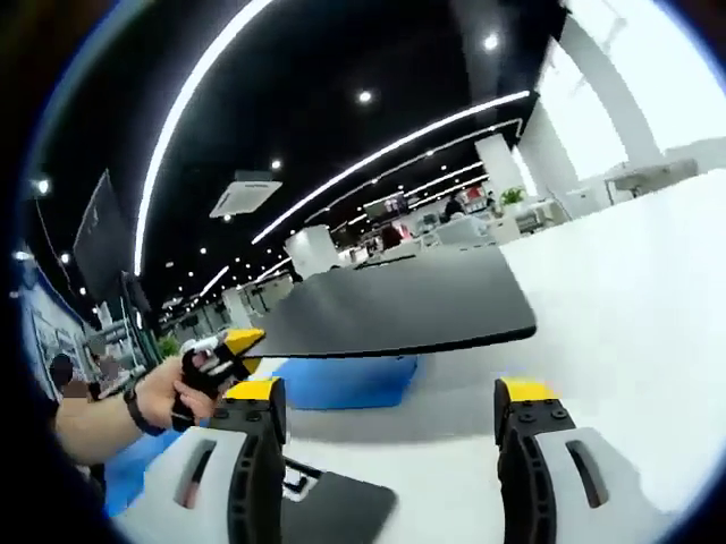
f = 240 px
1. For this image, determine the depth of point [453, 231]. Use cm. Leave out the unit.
245.1
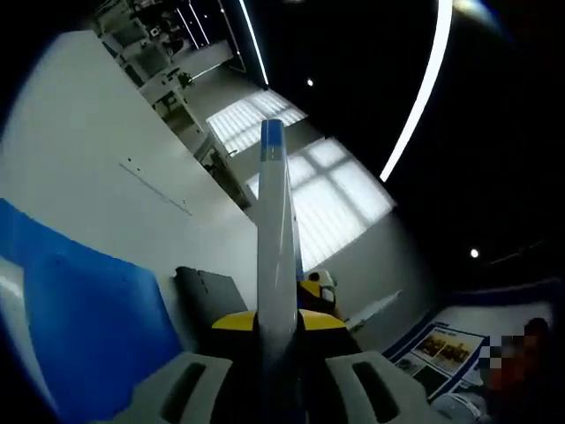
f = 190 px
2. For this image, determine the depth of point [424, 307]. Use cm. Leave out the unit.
192.0
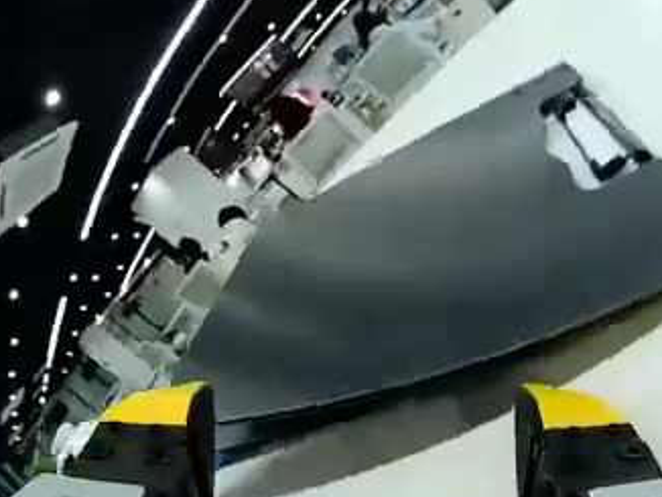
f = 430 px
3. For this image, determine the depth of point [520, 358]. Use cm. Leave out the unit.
15.7
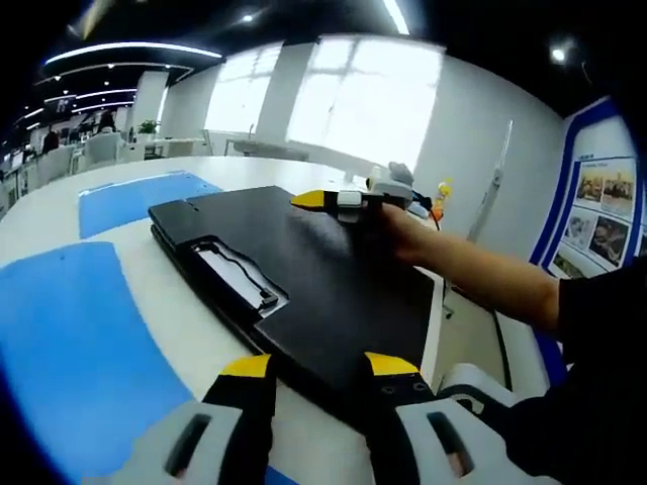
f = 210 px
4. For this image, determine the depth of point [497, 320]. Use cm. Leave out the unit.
166.1
